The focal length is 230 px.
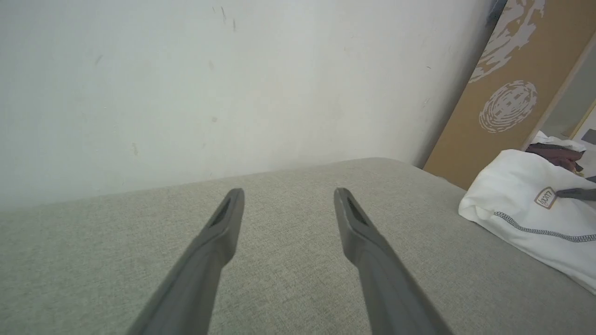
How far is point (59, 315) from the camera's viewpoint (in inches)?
4.90

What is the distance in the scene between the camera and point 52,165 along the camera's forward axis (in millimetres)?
326

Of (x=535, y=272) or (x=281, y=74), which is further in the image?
(x=281, y=74)

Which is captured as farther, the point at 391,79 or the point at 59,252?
the point at 391,79

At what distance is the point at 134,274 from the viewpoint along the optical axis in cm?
15.8

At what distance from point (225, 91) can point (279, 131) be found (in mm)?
157

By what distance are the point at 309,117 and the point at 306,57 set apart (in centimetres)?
14.1

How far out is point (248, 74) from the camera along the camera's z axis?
1.455 feet

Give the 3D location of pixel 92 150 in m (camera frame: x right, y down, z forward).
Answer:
(-0.322, -0.044, 0.350)

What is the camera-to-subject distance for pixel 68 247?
0.168 m

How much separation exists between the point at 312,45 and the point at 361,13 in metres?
0.153

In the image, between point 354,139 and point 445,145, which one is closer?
point 354,139

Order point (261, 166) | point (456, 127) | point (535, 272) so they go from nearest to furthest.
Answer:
1. point (535, 272)
2. point (261, 166)
3. point (456, 127)

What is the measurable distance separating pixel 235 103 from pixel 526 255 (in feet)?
1.723

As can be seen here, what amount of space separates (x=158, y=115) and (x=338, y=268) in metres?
0.378

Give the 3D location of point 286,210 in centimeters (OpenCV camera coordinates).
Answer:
(-1.2, 3.8, 26.9)

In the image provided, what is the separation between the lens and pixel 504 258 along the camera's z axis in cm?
27.2

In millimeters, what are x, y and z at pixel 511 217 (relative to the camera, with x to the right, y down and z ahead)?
(308, 57, 314)

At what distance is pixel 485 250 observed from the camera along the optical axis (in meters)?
0.280

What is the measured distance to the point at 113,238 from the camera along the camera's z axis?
18.5cm

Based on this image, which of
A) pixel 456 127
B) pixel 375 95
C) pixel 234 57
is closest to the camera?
pixel 234 57

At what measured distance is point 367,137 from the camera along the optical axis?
2.497 feet

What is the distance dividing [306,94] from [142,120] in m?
0.342
